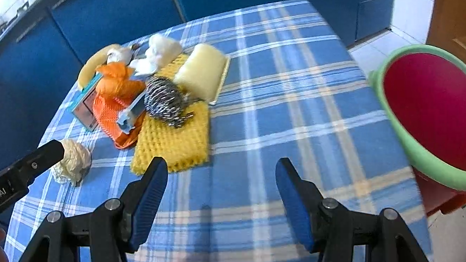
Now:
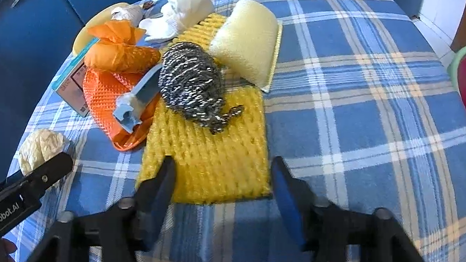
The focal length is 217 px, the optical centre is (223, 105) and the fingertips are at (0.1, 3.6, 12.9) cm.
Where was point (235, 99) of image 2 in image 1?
[190, 108]
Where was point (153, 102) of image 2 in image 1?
[142, 115]
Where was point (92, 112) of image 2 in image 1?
[101, 124]
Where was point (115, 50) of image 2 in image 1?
[117, 82]
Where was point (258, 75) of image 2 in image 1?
[207, 94]
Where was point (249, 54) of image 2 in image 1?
[200, 81]
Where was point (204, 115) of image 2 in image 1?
[169, 117]
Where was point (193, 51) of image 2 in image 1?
[164, 81]
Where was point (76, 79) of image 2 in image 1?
[86, 103]
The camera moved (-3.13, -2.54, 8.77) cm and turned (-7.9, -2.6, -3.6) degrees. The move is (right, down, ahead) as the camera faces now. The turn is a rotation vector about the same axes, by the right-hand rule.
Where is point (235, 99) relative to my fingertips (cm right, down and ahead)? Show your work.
Same point in image 1: (190, 108)
Lens distortion: small
Without the rotation = (190, 108) rotated by (7.9, 2.6, 3.6) degrees = (201, 76)
Shift in x = 201 - 235 = -34 px
Pixels from centre = 201 - 223 = -22 px
Depth = (focal length · move right - pixels from centre · move ahead) / shift = (217 · (-3.13) - (-22) · 8.77) / (-34) = (-679.21 - (-192.94)) / (-34) = -486.27 / (-34) = 14.3 cm
Right of the camera = (x - centre x) · depth / focal length = (235 - 223) · 14.3 / 217 = 0.8 cm
Down from the camera = (y - centre y) · depth / focal length = (99 - 105) · 14.3 / 217 = -0.4 cm
From the fingertips = (right, down, depth) - fingertips = (0.8, -0.4, 14.3) - (0.1, 3.6, 12.9) = (0.7, -4.0, 1.4) cm
Is that point where the fingertips would close? no
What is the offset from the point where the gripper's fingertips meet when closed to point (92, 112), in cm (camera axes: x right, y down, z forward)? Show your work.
Same point in image 1: (101, 124)
Lens distortion: large, but it mostly cancels out here
Without the rotation = (101, 124) rotated by (7.9, 2.6, 3.6) degrees = (114, 87)
Shift in y = 87 - 112 = -25 px
Pixels from centre = 87 - 105 = -18 px
Depth = (focal length · move down - pixels from centre · move ahead) / shift = (217 · (-2.54) - (-18) · 8.77) / (-25) = (-551.18 - (-157.86)) / (-25) = -393.32 / (-25) = 15.7 cm
Right of the camera ≈ -10.9 cm
Down from the camera ≈ 0.6 cm
From the fingertips = (right, down, depth) - fingertips = (-10.9, 0.6, 15.7) - (0.1, 3.6, 12.9) = (-11.0, -3.0, 2.8) cm
Is that point where the fingertips would close? no
